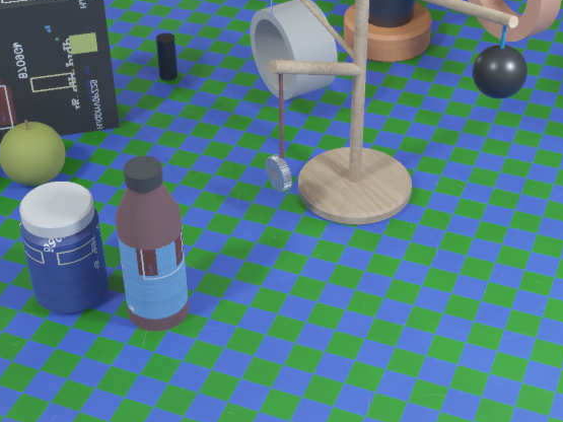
In camera coordinates, the jar at (63, 247) has a depth of 895 mm.
In camera coordinates, pixel (264, 214) has a depth of 1050 mm.
In camera coordinates, pixel (328, 198) has a depth of 1046 mm.
In camera coordinates, pixel (130, 195) has a depth of 859 mm.
In camera coordinates, pixel (291, 4) has a depth of 1114 mm.
In camera coordinates, pixel (266, 37) has a depth of 1160 mm.
Checking pixel (426, 138) against pixel (86, 264), the farther from the camera turns out to be pixel (426, 138).
The direct distance between the jar at (63, 247) and pixel (130, 195) works out to 81 mm.
